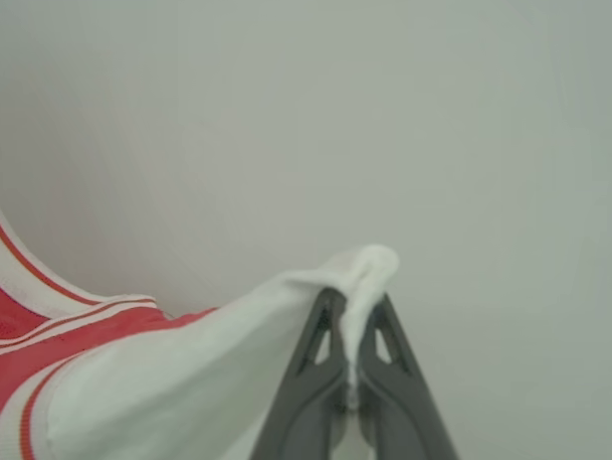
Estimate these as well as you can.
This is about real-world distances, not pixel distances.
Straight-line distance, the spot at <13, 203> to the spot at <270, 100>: 22cm.
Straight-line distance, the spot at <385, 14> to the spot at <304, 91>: 6cm.
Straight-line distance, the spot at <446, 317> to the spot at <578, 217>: 10cm.
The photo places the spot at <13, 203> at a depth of 39cm.
